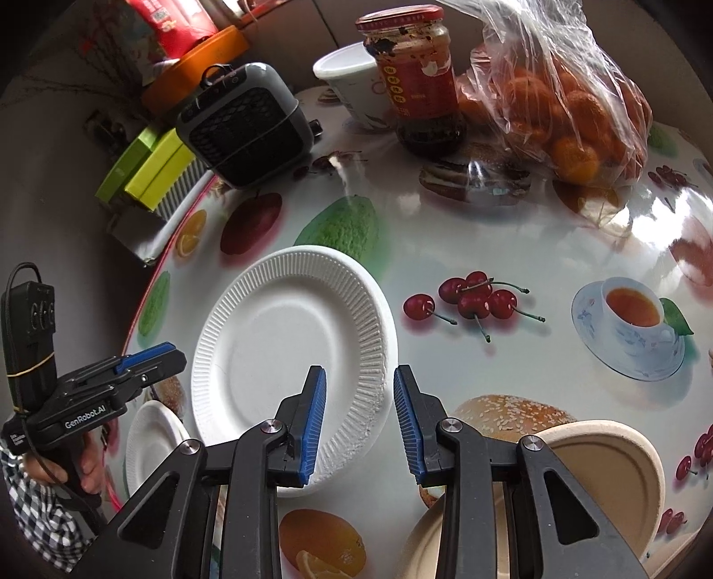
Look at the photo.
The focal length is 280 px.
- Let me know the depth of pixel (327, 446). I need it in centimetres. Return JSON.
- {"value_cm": 13.8}
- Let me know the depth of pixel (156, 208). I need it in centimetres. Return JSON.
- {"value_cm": 36.3}
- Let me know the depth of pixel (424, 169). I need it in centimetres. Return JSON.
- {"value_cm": 21.0}
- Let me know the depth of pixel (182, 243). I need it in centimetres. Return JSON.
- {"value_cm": 31.2}
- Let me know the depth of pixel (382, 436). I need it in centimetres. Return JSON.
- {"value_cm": 14.4}
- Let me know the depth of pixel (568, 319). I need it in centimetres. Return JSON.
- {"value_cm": 12.8}
